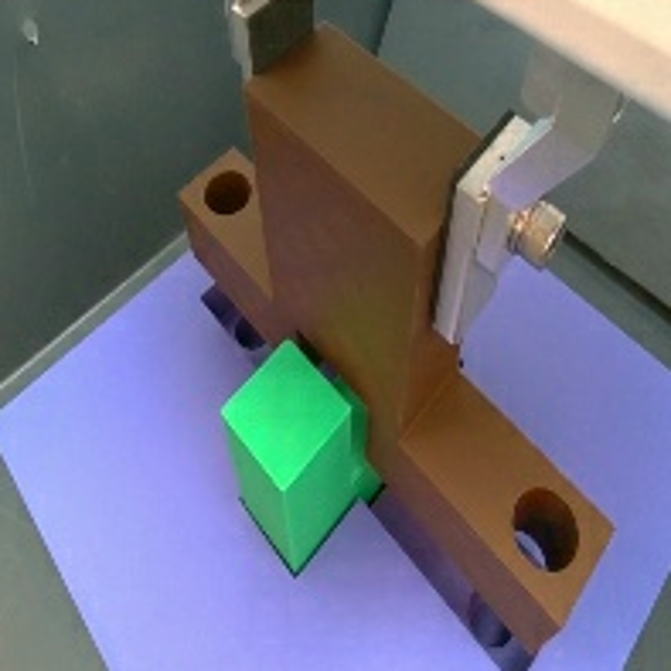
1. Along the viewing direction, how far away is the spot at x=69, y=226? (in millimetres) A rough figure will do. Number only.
298
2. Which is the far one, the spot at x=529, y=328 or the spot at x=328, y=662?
spot at x=529, y=328
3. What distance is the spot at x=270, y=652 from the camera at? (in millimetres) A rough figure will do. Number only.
185
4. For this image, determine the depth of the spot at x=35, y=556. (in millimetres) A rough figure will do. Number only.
254
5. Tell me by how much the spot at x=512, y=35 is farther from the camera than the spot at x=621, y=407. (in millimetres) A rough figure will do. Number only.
122
